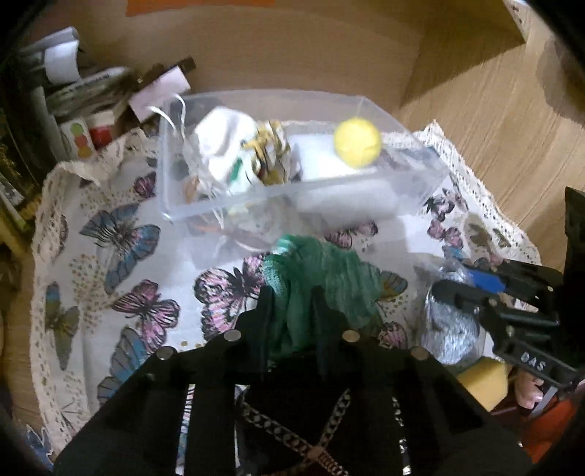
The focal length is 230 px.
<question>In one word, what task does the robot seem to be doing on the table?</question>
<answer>Tidying</answer>
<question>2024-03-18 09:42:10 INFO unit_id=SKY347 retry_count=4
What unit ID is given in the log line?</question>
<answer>SKY347</answer>
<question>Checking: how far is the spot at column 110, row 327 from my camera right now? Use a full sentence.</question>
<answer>The camera is separated from the spot at column 110, row 327 by 108 mm.</answer>
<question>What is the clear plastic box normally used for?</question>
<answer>It is normally used for holding and storing things.</answer>
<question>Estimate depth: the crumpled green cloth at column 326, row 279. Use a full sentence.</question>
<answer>The camera is separated from the crumpled green cloth at column 326, row 279 by 132 mm.</answer>
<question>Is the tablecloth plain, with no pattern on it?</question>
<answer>No, it has a pattern.</answer>
